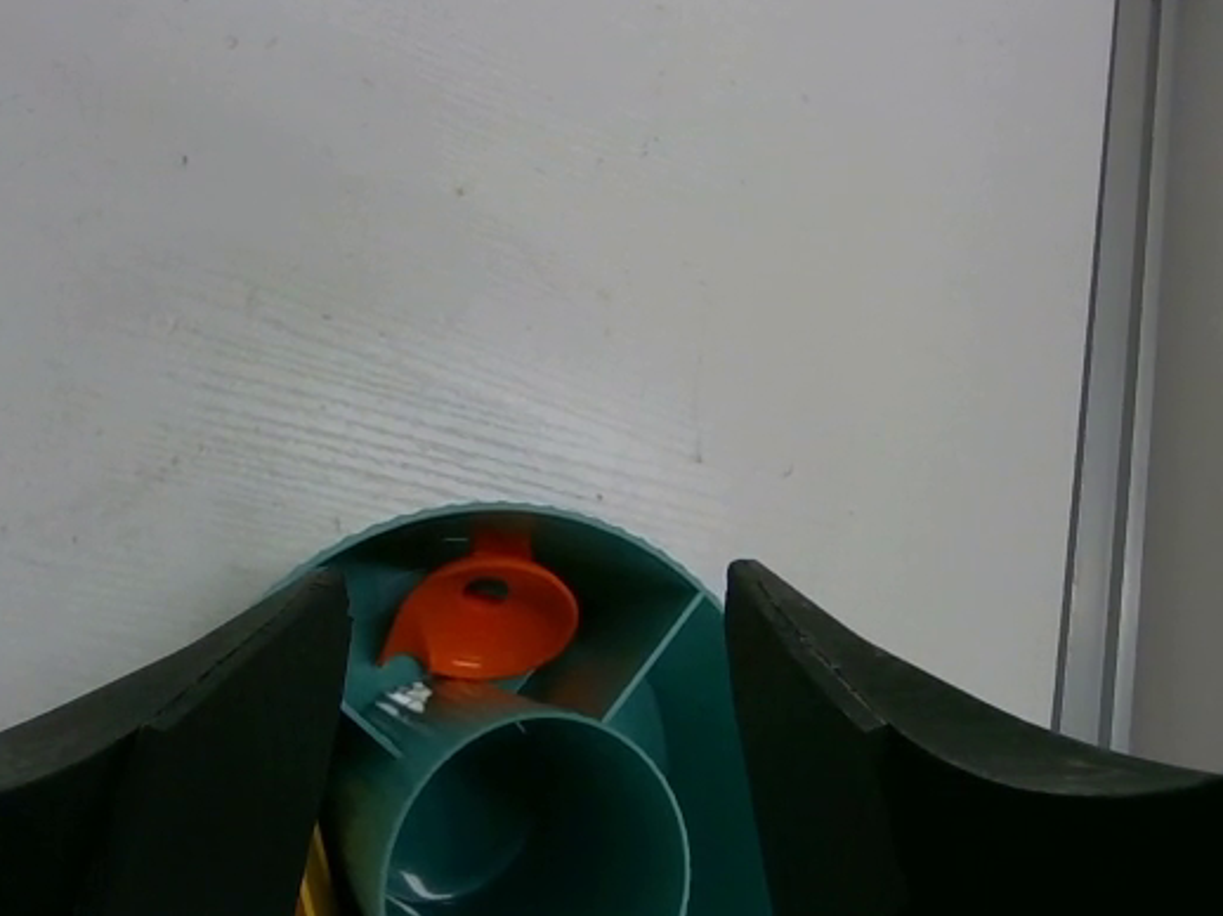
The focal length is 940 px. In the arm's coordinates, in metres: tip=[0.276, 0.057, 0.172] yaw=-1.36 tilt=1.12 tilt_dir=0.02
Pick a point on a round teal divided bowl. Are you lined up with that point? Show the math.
Round teal divided bowl: at (589, 525)
Going straight down, the gripper lands at: (418, 616)
Offset right in the picture ≈ 0.032 m
Offset up in the picture ≈ 0.019 m
Picture right, in the arm's axes = (cos(yaw), sin(yaw)) = (cos(-1.36), sin(-1.36)) = (0.209, -0.978)
Picture up, in the arm's axes = (-sin(yaw), cos(yaw)) = (0.978, 0.209)
Move = offset right × picture right + offset up × picture up = 0.032 × (0.209, -0.978) + 0.019 × (0.978, 0.209) = (0.025, -0.027) m
Target = tip + move = (0.276, 0.057) + (0.025, -0.027) = (0.301, 0.030) m
Length of the move = √(0.025² + (-0.027)²) = 0.037 m
Lined up (within 0.02 m)? 0.037 ≥ 0.02, so no
